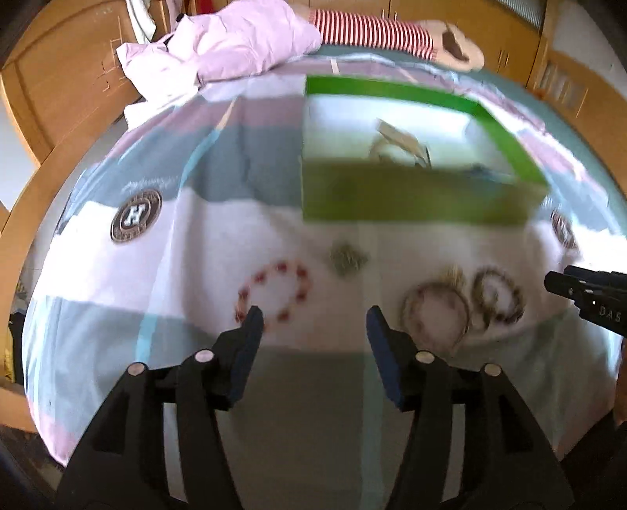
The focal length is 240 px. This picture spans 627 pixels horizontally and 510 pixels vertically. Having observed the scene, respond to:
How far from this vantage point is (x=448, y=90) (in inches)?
17.34

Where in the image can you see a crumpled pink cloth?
(220, 42)

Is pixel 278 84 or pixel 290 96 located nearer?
pixel 290 96

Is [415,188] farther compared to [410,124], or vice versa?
[410,124]

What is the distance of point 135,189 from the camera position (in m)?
0.249

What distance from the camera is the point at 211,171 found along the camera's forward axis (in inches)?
10.04

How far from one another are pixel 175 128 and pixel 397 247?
1.231ft

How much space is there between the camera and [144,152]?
0.903 ft

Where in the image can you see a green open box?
(412, 204)

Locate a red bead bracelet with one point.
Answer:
(274, 292)

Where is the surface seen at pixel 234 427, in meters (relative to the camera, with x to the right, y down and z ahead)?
(-0.054, 0.122, 0.127)

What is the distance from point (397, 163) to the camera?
15.8cm

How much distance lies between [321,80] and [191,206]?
9.10 inches

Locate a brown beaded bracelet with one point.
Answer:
(498, 297)

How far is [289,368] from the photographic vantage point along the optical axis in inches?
6.00

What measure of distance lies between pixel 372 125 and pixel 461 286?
0.828 feet

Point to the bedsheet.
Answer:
[164, 251]

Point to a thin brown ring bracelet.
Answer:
[435,314]

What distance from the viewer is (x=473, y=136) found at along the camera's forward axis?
0.294 meters

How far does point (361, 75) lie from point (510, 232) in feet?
1.536

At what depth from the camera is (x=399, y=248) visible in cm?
20.3

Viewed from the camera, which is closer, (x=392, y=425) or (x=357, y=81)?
(x=392, y=425)

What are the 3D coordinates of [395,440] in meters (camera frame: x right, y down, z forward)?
(0.057, 0.132, 0.121)
